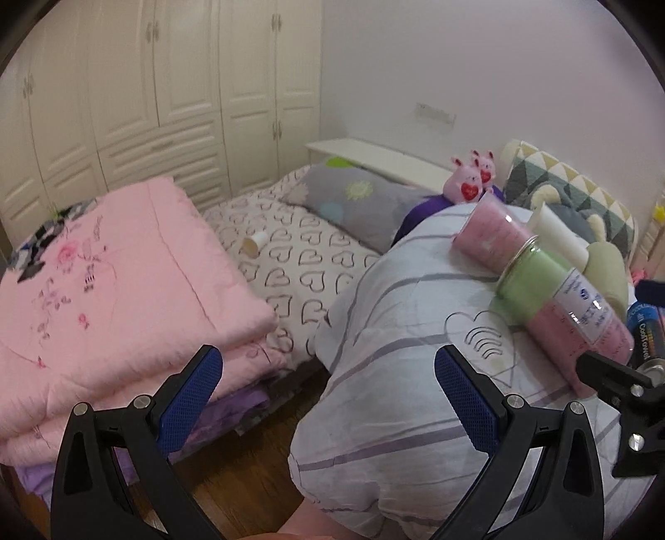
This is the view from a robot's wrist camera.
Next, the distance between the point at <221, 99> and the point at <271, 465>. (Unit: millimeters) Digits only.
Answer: 1775
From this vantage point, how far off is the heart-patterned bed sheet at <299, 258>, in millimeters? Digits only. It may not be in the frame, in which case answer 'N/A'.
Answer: 882
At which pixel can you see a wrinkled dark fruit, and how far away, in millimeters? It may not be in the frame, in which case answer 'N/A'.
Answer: N/A
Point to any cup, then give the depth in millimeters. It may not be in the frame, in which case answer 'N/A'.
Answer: <254, 242>, 878 mm
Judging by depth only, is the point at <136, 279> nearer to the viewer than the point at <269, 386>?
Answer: Yep.
